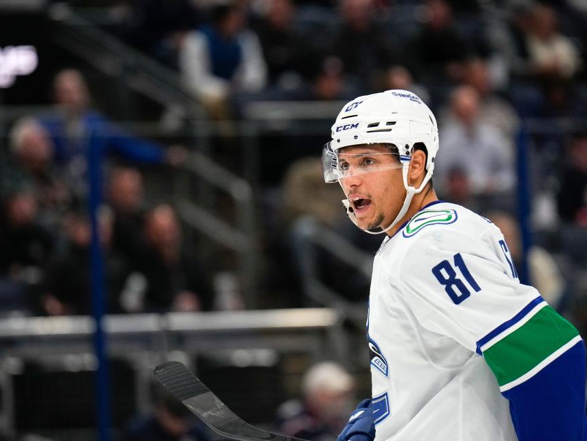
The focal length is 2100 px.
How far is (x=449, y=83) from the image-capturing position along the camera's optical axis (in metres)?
18.4

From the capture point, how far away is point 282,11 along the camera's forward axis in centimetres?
1750

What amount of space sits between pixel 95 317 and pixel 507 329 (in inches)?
259

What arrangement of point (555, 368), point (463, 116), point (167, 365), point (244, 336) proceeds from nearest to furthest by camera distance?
point (555, 368)
point (167, 365)
point (244, 336)
point (463, 116)

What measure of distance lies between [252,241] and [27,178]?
131 cm

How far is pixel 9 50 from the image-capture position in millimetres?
16621

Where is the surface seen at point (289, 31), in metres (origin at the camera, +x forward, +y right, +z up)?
(17.59, -0.03, 1.58)

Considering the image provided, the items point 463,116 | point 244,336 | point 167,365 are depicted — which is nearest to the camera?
point 167,365

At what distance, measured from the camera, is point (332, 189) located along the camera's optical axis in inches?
489

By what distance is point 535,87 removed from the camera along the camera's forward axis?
19114 millimetres

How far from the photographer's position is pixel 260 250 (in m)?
11.8

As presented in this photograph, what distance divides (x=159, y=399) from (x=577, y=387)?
21.5 ft

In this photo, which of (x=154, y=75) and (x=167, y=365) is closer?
(x=167, y=365)

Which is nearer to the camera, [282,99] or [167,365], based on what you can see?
[167,365]

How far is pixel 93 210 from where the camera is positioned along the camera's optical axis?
10951mm

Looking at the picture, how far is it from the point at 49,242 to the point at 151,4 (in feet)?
20.0

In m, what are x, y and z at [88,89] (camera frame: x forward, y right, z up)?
(16.16, -1.57, 1.00)

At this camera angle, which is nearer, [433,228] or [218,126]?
[433,228]

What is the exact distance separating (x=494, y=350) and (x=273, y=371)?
7181 mm

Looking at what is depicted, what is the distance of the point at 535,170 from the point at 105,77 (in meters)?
4.94

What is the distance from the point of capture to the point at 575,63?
20.4 m

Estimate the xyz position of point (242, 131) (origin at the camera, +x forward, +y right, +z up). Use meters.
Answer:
(12.06, -0.29, 0.51)

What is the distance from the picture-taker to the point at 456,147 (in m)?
14.0
